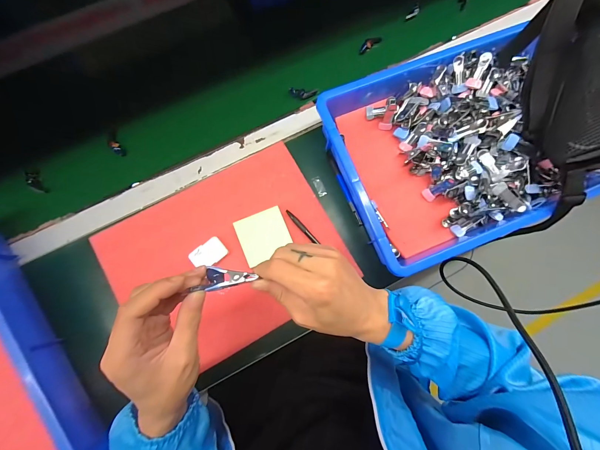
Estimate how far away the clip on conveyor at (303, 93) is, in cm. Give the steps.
Edges: (288, 91), (316, 94)
True span ≈ 5.2 cm
Span in the image = √((316 - 288)² + (94 - 91)²) = 28 px
Focal length ≈ 270 px
Distance from the camera = focal length · true span / span in the image = 270 · 5.2 / 28 = 50.1 cm
